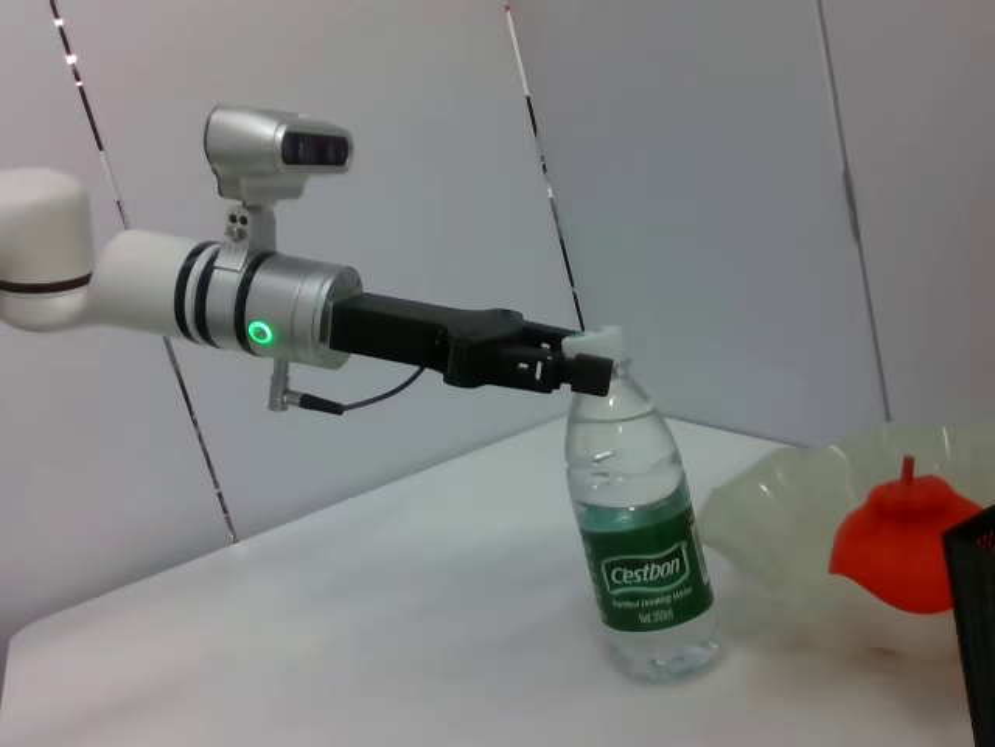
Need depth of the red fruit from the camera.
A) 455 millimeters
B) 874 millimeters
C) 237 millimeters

A)

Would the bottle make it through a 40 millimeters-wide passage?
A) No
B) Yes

A)

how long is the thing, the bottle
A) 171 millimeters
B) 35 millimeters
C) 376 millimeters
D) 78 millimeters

A)

